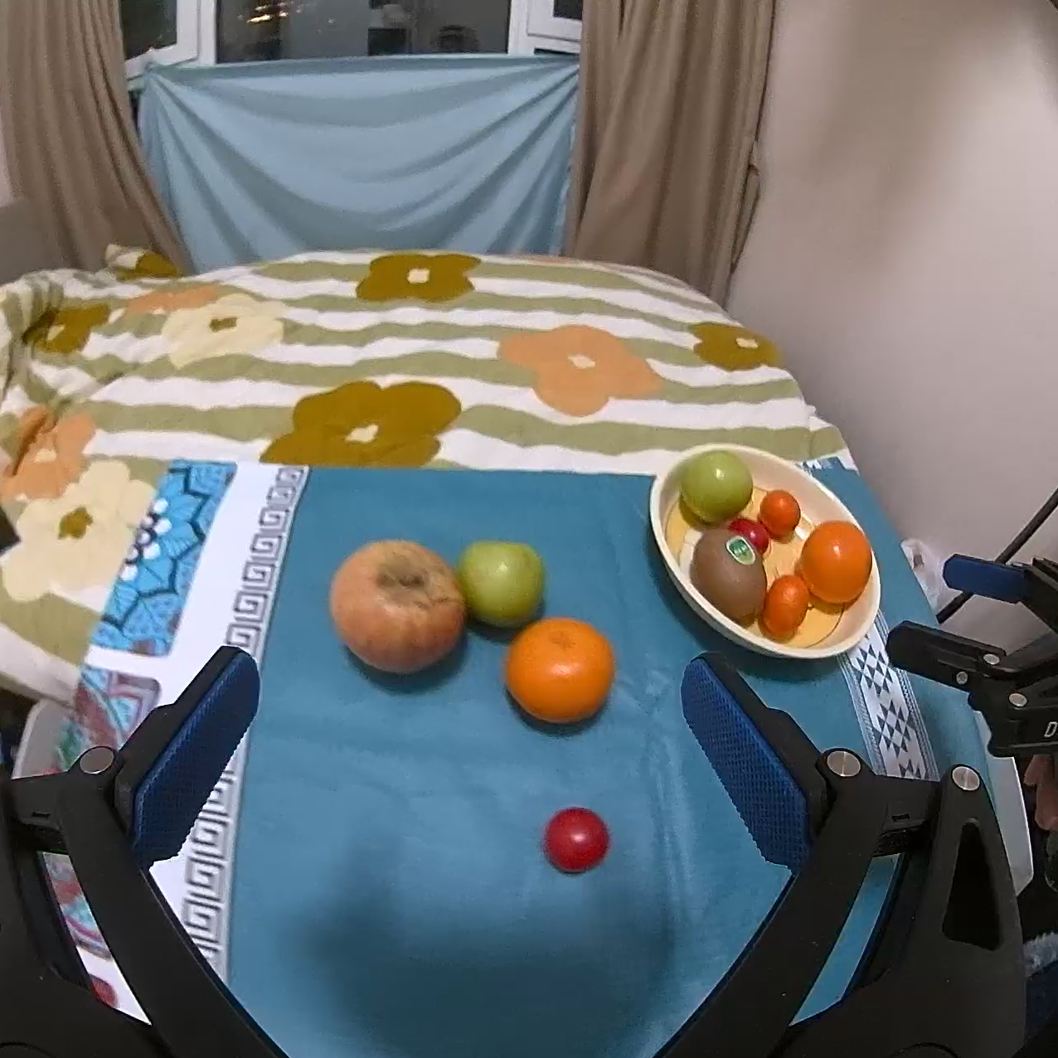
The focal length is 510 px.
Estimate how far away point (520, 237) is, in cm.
142.6
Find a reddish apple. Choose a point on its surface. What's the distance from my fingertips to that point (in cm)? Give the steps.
Where the fingertips would meet: at (470, 642), depth: about 13.1 cm
Reddish apple: at (397, 616), depth: about 24.2 cm
Forward = object depth - fingertip depth = 24.2 - 13.1 = 11.1 cm
Right of the fingertips: about -3.5 cm
Down from the fingertips: about 1.7 cm
Total distance = sqrt(forward^2 + right^2 + down^2) = sqrt(11.1^2 + (-3.5)^2 + 1.7^2) = 11.8 cm
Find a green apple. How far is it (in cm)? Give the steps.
Pixel: (500, 582)
Edges: (494, 626), (504, 542)
Size in the image = sqrt((504 - 494)^2 + (626 - 542)^2) = 85 px
Actual size: about 4.8 cm
Distance from the camera = focal length * actual size / size in the image = 510 * 4.8 / 85 = 28.8 cm
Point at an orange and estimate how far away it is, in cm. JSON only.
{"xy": [559, 667], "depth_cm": 24.3}
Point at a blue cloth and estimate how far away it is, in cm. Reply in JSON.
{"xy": [410, 829], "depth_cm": 22.0}
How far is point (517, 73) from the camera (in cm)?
103.6
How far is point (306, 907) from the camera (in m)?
0.184
